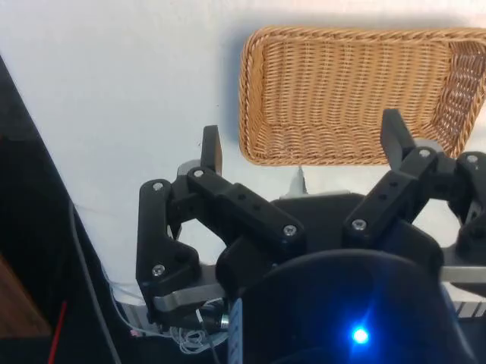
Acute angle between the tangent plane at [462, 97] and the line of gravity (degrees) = 13
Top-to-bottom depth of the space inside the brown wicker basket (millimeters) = 53
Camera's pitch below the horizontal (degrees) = 46
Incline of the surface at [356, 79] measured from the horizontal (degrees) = 2
